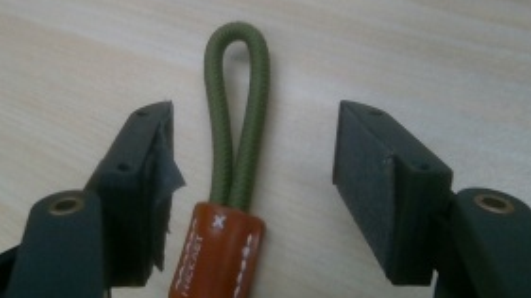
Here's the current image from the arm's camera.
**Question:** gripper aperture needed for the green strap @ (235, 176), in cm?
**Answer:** 2.0 cm

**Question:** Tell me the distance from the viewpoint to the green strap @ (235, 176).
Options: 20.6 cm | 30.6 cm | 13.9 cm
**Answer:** 13.9 cm

